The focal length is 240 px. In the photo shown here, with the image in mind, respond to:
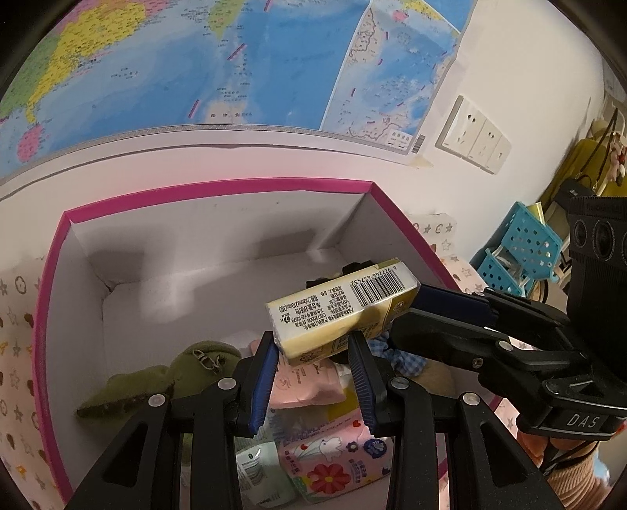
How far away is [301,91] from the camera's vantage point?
159mm

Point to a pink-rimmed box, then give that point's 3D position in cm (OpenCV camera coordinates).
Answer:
[220, 188], at (-7.3, -6.7, 16.9)

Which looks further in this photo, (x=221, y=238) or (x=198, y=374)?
(x=221, y=238)

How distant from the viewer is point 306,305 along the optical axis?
4.21 inches

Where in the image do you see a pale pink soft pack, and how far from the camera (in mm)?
[306,383], 177 mm

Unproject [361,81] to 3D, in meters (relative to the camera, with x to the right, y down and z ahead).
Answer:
(0.044, -0.178, 0.167)

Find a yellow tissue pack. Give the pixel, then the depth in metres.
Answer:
(341, 309), 0.107 metres

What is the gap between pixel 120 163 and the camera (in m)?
0.13

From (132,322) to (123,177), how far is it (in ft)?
0.42

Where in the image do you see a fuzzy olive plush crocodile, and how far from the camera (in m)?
(156, 376), 0.121 m

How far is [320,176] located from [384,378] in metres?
0.22

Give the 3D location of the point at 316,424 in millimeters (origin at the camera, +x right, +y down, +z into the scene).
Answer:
(2, 120, 168)

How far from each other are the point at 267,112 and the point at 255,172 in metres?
0.06

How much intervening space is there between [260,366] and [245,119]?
0.18 meters

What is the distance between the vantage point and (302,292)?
0.11 metres

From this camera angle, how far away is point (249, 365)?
9.0cm

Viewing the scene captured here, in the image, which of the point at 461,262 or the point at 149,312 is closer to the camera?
the point at 149,312

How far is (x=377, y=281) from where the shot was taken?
0.380ft

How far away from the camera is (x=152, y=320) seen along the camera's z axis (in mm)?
183

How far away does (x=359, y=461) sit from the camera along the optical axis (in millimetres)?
121

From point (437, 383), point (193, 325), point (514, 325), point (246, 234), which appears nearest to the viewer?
point (514, 325)
